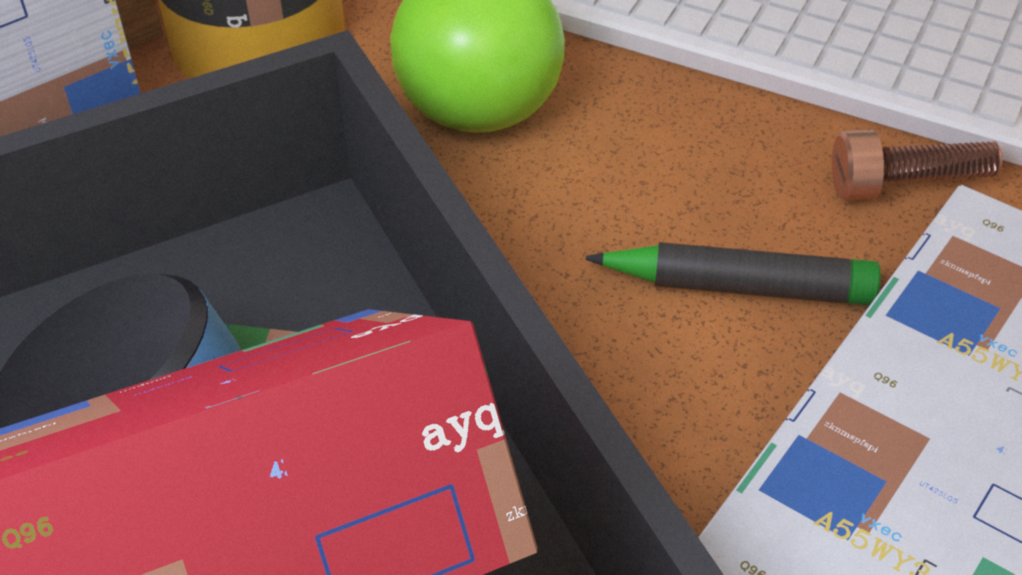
what is distance of the bolt at [880, 165] to the camera
Give it in inches. Use a full sentence.
The depth of the bolt at [880, 165] is 23.4 inches.
what is distance of the marker at [749, 272] to the camera
Give it in inches. Use a full sentence.
The depth of the marker at [749, 272] is 22.3 inches.
what is distance of pixel [769, 30] to the camera
Give it in inches. Use a full sentence.
The depth of pixel [769, 30] is 26.6 inches.
what is distance of pixel [509, 477] to the camera
Give it in inches. Use a full sentence.
The depth of pixel [509, 477] is 14.4 inches.
what is distance of pixel [129, 86] to the camera
Give it in inches. Use a full sentence.
The depth of pixel [129, 86] is 23.5 inches.
what is distance of pixel [971, 144] to the camera
Give it in inches. Use a full sentence.
The depth of pixel [971, 144] is 24.0 inches.
I want to know how far the bolt at [880, 165] is from the marker at [749, 272]. Give it in inches. Use a full sentence.
From the bolt at [880, 165] to the marker at [749, 272] it is 3.2 inches.
distance from camera to pixel [139, 378]? Give it in inches. Use a full sentence.
Measured from the camera, pixel [139, 378] is 17.8 inches away.
